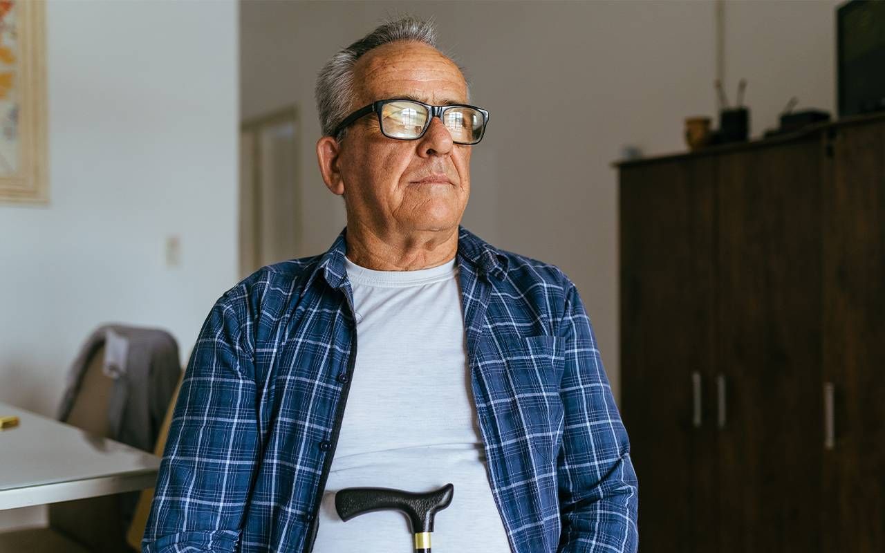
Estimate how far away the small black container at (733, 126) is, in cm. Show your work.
Edges: (733, 107), (733, 142)
Actual size ≈ 12.7 cm
Size in pixels = 142 - 107 = 35 px
Focal length ≈ 850 px
Depth = focal length · actual size / size in pixels = 850 · 12.7 / 35 = 308.4 cm
